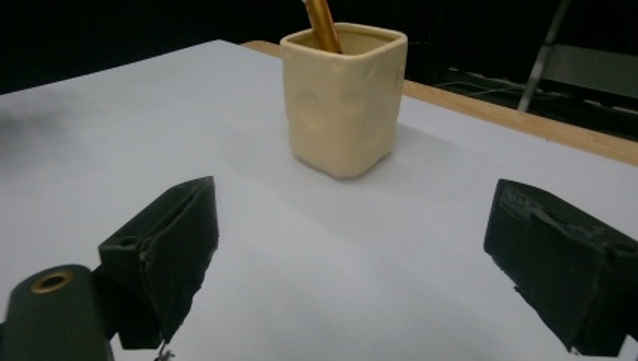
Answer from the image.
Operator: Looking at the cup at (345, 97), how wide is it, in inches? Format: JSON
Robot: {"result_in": 4}
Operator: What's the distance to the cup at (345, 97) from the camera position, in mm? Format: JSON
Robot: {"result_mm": 236}
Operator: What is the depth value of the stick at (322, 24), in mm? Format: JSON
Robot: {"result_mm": 266}
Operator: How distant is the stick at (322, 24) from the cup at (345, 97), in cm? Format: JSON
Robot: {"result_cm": 7}
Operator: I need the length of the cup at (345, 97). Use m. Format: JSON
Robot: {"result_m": 0.14}
